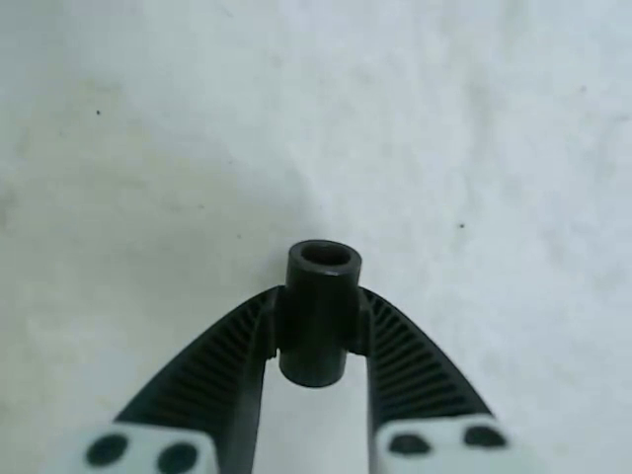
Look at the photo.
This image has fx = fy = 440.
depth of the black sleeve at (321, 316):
0.114 m.
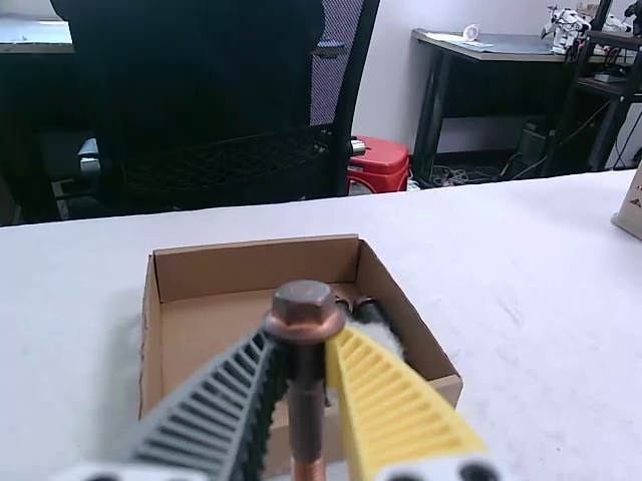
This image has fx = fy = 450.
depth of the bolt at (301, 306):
0.104 m.
